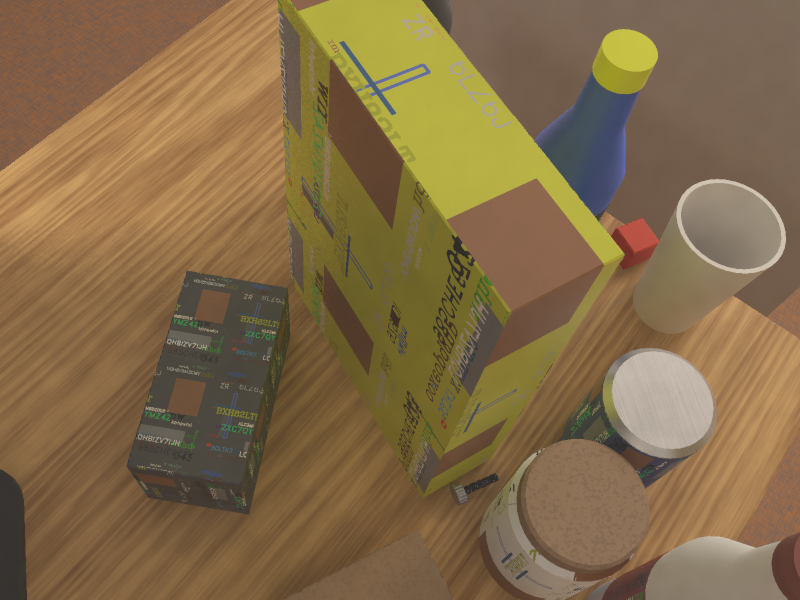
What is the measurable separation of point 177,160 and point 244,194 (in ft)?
0.20

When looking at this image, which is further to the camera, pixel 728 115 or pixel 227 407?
pixel 728 115

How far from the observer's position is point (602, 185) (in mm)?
493

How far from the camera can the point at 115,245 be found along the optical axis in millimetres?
607

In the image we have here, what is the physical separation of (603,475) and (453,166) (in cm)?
20.6

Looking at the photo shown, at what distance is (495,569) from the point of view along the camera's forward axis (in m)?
0.50

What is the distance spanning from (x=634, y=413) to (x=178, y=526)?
290 mm

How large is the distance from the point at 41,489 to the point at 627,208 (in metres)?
0.85

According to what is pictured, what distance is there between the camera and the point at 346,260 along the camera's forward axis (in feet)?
1.50

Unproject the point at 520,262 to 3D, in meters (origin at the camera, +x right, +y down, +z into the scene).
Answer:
(0.046, -0.014, 0.312)

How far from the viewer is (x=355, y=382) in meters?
0.57

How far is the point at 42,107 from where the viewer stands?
64.90 inches

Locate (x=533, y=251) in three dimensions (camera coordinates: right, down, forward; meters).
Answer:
(0.051, -0.019, 0.315)

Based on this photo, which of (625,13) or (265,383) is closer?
(265,383)

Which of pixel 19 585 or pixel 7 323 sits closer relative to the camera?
pixel 19 585

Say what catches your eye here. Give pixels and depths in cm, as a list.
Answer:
- cube (635, 242): 62.3 cm
- cup (722, 237): 58.4 cm

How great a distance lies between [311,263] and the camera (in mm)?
531

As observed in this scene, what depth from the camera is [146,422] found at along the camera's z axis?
473 mm
